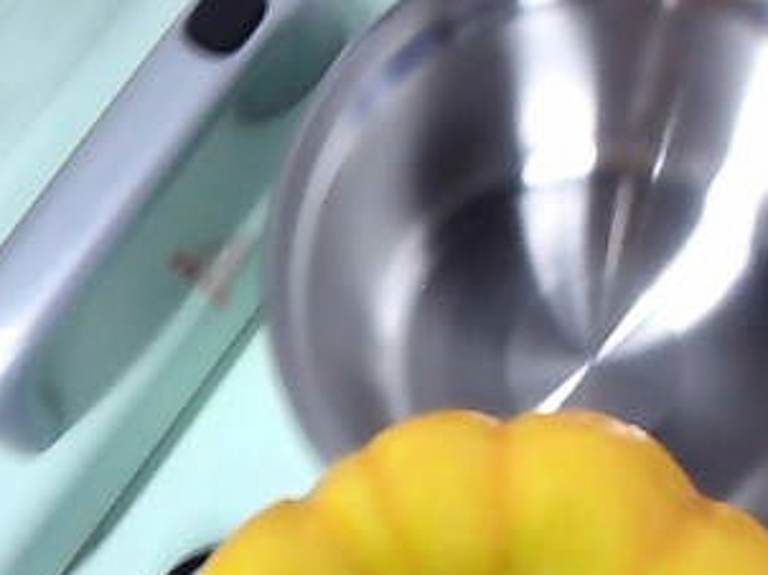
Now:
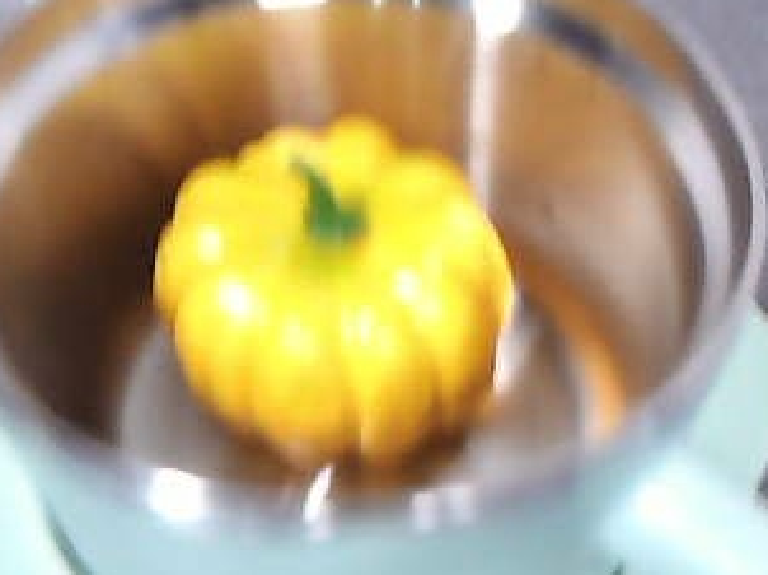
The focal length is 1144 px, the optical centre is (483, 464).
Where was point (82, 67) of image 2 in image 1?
[373, 123]
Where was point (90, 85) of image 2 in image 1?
[378, 134]
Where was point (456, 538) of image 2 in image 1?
out of view
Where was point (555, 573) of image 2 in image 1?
out of view
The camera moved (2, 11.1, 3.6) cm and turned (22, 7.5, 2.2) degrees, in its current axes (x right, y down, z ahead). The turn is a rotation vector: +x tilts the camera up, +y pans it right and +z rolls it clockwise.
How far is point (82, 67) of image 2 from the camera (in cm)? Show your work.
Match in image 1: (373, 123)
Lens distortion: small
Corrected for the turn = (373, 123) rotated by (-22, -7.5, -2.2) degrees = (220, 578)
Parallax in y = 578 − 67 = 511 px
Pixels from centre = 578 − 464 = 114 px
Depth = (focal length × move down − pixels from centre × move ahead) / parallax = (1144 × 11.1 − 114 × 3.6) / 511 = (12698.4 − 410.4) / 511 = 12288 / 511 = 24.0 cm
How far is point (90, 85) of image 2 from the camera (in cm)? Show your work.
Match in image 1: (378, 134)
Lens distortion: small
Corrected for the turn = (378, 134) rotated by (-22, -7.5, -2.2) degrees = (225, 588)
Parallax in y = 588 − 85 = 503 px
Pixels from centre = 588 − 464 = 124 px
Depth = (focal length × move down − pixels from centre × move ahead) / parallax = (1144 × 11.1 − 124 × 3.6) / 503 = (12698.4 − 446.4) / 503 = 12252 / 503 = 24.4 cm
